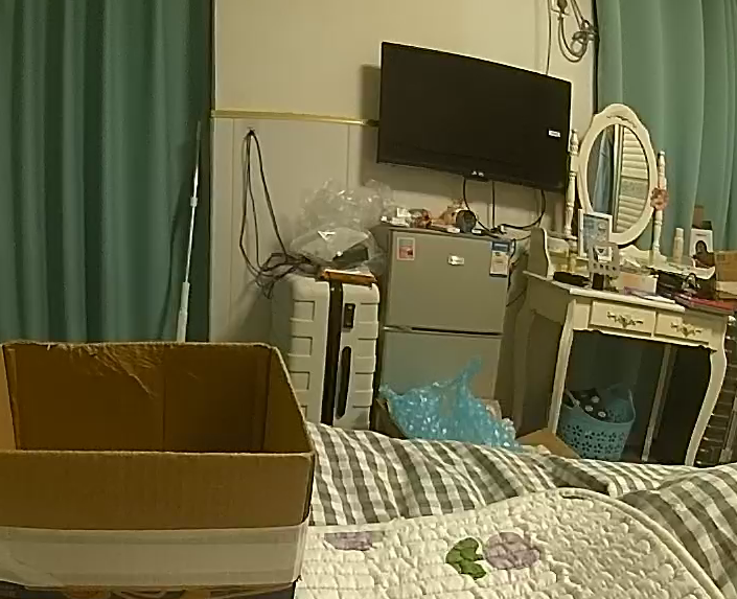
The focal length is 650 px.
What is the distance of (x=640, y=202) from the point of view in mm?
2349

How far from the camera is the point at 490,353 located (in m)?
2.00

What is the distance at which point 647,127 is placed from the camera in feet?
7.61

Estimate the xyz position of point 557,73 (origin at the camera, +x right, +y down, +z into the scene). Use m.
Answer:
(0.754, -0.872, 2.291)

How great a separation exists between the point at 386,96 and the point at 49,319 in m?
1.41

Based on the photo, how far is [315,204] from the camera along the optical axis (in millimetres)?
2036

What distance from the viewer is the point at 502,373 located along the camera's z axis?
2.25 meters

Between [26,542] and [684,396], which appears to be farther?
[684,396]

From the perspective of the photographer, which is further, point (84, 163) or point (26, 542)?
point (84, 163)

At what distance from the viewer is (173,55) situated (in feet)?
6.81

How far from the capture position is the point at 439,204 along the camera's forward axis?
2260mm

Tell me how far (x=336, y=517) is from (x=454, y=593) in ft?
0.39

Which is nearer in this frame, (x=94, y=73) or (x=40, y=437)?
(x=40, y=437)

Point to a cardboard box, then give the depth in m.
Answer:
[121, 511], 0.298 m

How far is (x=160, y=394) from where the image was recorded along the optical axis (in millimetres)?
472

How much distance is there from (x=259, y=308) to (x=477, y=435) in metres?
0.95

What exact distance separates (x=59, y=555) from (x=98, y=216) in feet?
6.51

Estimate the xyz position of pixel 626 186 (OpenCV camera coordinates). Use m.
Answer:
(1.009, -0.469, 2.336)
